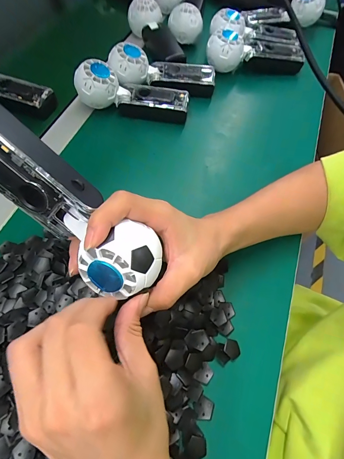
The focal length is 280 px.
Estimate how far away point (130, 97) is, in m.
0.40
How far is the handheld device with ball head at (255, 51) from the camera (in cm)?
49.4
